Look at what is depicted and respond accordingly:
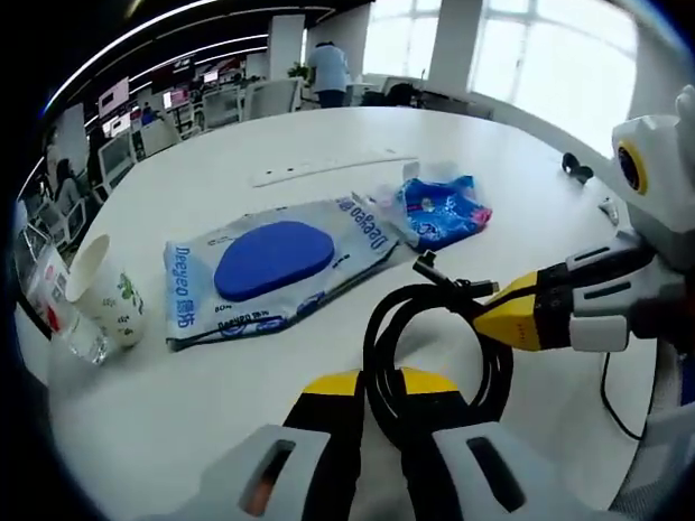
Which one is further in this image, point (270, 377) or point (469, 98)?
point (469, 98)

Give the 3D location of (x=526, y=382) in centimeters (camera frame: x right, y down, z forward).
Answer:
(13.5, 9.4, 12.5)

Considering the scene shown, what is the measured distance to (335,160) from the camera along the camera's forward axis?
381mm

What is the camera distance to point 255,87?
1.131m

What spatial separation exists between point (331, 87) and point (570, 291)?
9.910 feet

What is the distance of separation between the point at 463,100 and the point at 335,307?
8.097 feet

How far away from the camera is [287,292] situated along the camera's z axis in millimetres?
181

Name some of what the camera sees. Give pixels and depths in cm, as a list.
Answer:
- person (327,71): 210.0 cm

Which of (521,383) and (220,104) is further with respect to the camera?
(220,104)

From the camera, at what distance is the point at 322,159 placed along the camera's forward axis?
384 millimetres

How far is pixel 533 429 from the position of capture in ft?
0.318

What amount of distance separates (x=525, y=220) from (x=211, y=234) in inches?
16.44

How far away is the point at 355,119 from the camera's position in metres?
0.644

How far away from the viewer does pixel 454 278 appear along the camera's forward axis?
0.200m

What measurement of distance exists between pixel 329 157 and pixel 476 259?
30.0 cm

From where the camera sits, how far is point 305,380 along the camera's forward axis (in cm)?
13.8

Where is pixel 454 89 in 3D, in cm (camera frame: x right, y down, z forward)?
(119.5, -207.1, 206.1)

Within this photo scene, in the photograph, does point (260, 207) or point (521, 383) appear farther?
point (260, 207)
